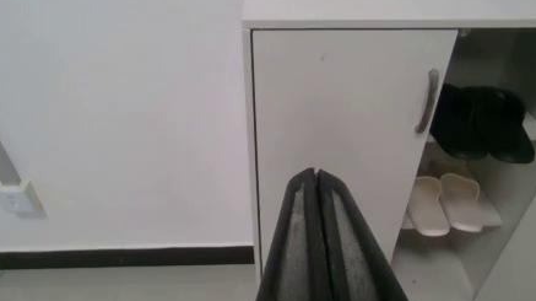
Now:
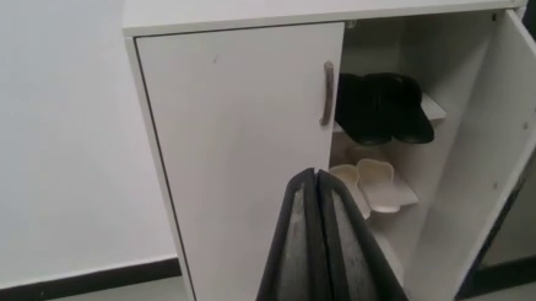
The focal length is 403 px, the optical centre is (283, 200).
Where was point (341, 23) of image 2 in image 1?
[454, 31]
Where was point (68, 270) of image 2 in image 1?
[147, 242]
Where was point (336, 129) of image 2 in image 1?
[429, 139]
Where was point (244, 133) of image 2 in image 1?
[338, 132]
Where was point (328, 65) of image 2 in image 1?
[433, 73]
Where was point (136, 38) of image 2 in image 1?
[253, 31]
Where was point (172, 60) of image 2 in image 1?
[282, 54]
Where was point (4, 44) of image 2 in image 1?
[127, 29]
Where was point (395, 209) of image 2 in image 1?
[476, 229]
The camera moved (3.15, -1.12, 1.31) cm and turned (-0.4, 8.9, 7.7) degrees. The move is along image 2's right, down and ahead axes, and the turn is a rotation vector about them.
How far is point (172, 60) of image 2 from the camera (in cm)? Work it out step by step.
In image 1: (282, 54)
Lens distortion: small
With the camera's turn undone = (282, 54) rotated by (0.4, -8.9, -7.7) degrees = (199, 54)
Parallax in x = 199 − 172 = 27 px
Pixels from centre = 199 − 283 = -84 px
Depth = (focal length × move right − pixels from centre × move ahead) / parallax = (403 × 3.15 − (-84) × 1.31) / 27 = (1269.45 − (-110.04)) / 27 = 1379.49 / 27 = 51.1 cm
